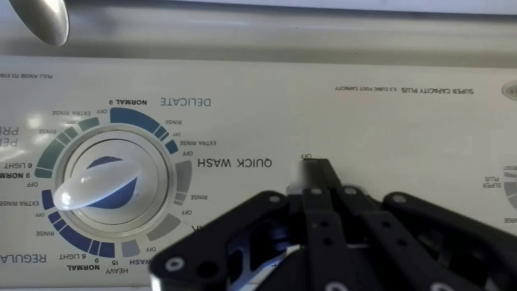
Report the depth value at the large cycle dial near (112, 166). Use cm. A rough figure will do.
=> 16
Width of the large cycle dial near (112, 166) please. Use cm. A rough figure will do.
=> 9
